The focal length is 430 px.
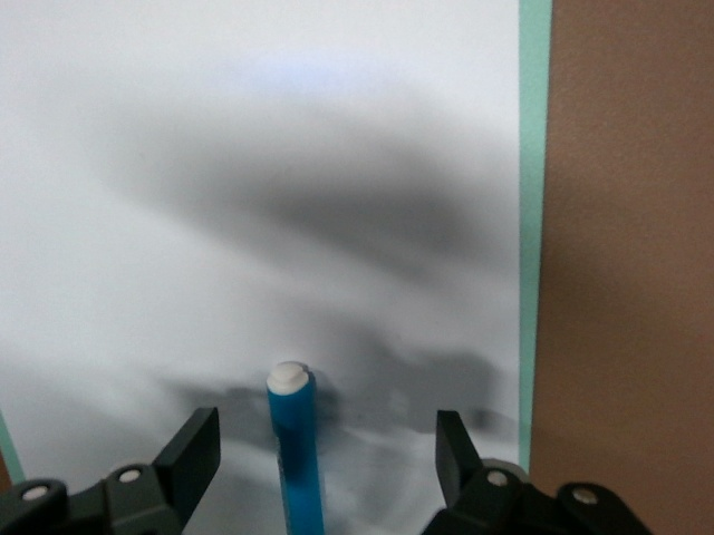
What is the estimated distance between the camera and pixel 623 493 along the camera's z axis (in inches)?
6.87

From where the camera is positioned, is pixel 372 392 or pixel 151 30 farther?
pixel 372 392

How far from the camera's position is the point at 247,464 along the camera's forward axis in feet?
0.588

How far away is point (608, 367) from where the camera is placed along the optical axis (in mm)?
160

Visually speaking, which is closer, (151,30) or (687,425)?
(151,30)

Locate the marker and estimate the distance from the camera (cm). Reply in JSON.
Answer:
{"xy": [296, 447], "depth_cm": 16.0}

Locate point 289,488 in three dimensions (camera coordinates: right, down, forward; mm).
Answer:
(-27, 85, 166)

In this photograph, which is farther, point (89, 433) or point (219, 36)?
point (89, 433)

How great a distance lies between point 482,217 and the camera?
0.481 feet

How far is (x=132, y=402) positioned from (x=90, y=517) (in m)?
0.078

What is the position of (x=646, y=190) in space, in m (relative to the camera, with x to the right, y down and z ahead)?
(0.095, -0.026, 0.142)

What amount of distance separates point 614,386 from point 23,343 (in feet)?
0.753

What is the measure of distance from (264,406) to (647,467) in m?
0.155

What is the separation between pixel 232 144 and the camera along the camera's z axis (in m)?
0.144

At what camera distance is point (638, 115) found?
0.447ft

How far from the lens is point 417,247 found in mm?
150

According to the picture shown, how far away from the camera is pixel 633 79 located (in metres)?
0.134

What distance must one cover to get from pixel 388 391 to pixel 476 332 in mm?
41
